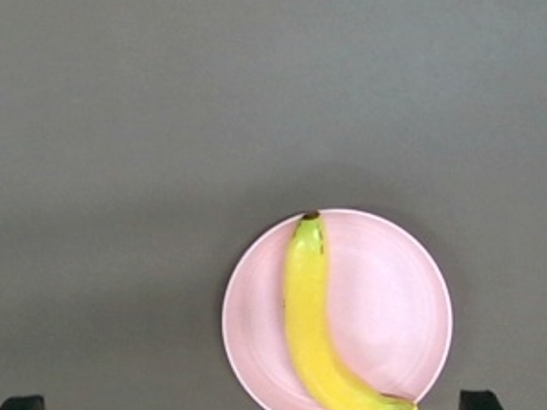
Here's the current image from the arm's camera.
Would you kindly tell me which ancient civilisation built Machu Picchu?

The Inca

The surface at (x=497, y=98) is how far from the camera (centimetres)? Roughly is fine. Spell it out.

sixty centimetres

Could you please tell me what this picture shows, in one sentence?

A yellow banana with a greenish tip lies on a round pink plate on a plain grey surface.

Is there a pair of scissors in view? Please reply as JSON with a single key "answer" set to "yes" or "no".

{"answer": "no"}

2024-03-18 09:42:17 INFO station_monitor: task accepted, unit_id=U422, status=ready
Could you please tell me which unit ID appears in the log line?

The unit ID is U422.

